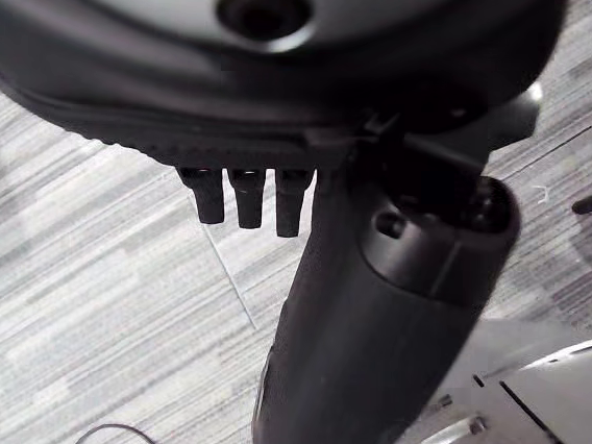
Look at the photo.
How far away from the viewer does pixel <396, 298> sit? About 6.3 cm
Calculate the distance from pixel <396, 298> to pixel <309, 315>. About 3.1 cm
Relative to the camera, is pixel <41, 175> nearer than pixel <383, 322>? No
